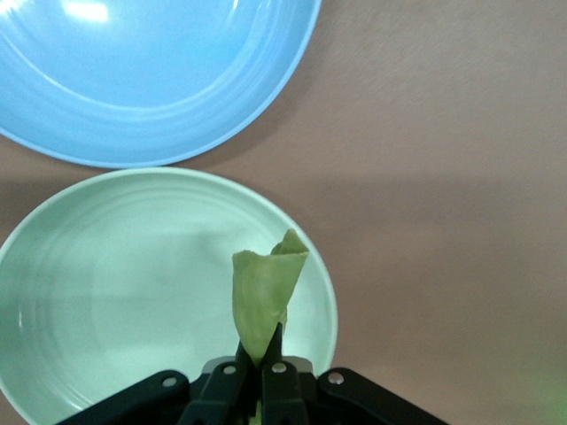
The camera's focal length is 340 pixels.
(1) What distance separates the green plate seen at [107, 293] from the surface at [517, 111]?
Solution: approx 281 millimeters
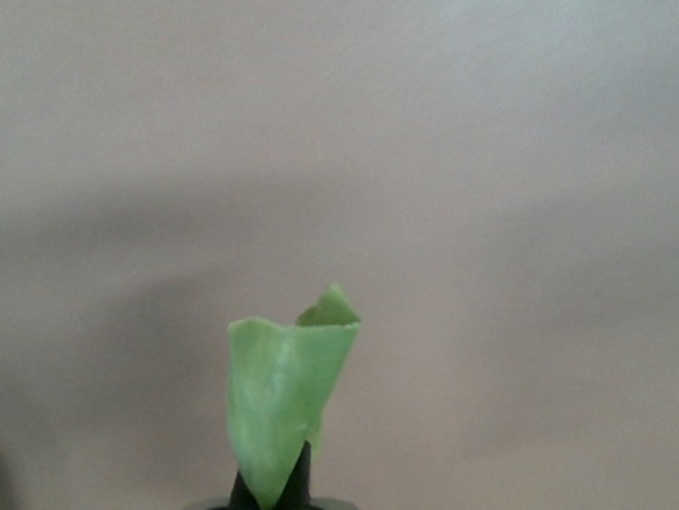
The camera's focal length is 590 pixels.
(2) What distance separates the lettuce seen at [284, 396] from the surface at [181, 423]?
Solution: approx 183 millimeters
